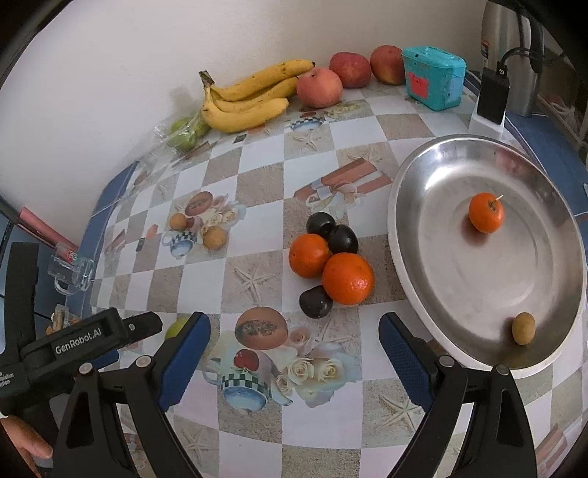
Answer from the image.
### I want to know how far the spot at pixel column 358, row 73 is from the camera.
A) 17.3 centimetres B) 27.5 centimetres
B)

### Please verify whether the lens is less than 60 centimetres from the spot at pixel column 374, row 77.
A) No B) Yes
B)

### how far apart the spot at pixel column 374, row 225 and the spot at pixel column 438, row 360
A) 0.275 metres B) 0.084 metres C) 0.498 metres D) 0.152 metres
D)

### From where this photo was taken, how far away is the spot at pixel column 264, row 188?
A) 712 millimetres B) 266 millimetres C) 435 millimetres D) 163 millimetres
B)

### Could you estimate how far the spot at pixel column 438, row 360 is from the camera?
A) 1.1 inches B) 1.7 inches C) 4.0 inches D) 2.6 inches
D)

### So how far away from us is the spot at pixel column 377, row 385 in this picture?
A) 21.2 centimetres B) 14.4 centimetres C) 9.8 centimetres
B)

